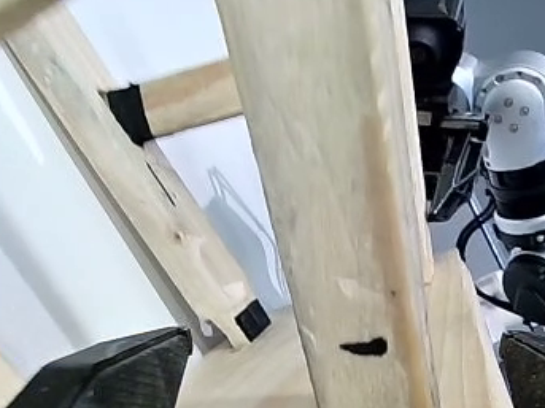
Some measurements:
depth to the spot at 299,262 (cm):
7.9
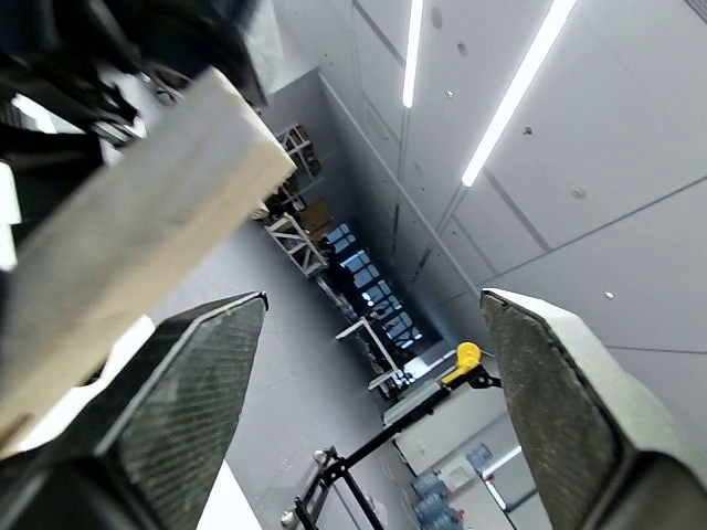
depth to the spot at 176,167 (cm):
9.0
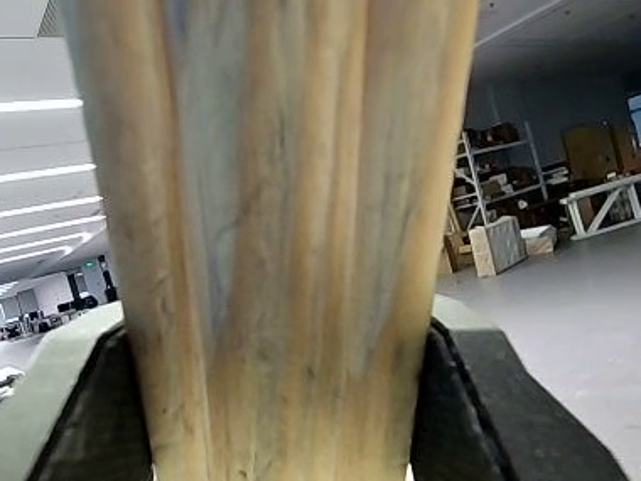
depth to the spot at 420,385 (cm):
7.8
